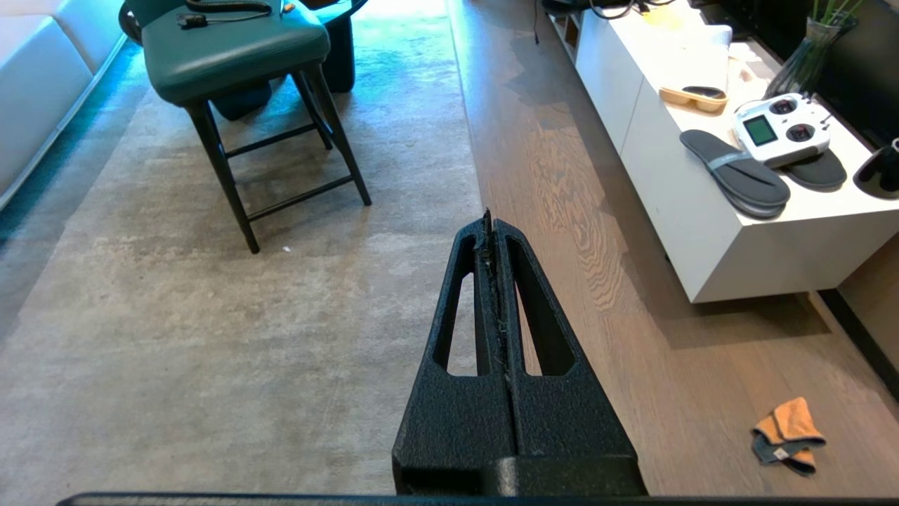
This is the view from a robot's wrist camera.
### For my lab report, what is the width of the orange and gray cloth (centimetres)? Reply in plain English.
The true width of the orange and gray cloth is 13.2 cm.

